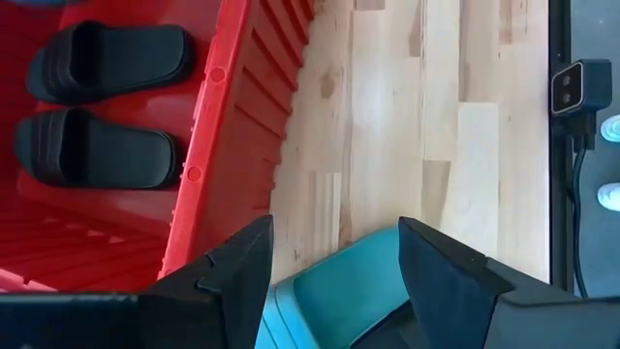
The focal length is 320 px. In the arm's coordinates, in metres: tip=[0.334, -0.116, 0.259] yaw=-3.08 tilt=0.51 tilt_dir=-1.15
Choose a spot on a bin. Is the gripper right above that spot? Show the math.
Bin: at (72, 222)
Spot straight below the gripper: (366, 222)
Offset right in the image ≈ -0.374 m
Offset up in the image ≈ 0.000 m
Image right, in the arm's axes = (cos(yaw), sin(yaw)) = (cos(-3.08), sin(-3.08)) = (-0.998, -0.062)
Image up, in the arm's axes = (-sin(yaw), cos(yaw)) = (0.062, -0.998)
Move = offset right · image right + offset up · image up = -0.374 · (-0.998, -0.062) + 0.000 · (0.062, -0.998) = (0.373, 0.023) m
New position = tip + move = (0.334, -0.116) + (0.373, 0.023) = (0.707, -0.093) m
Length of the move = √(0.373² + 0.023²) = 0.374 m
Lined up (within 0.02 m)? 0.374 ≥ 0.02, so no
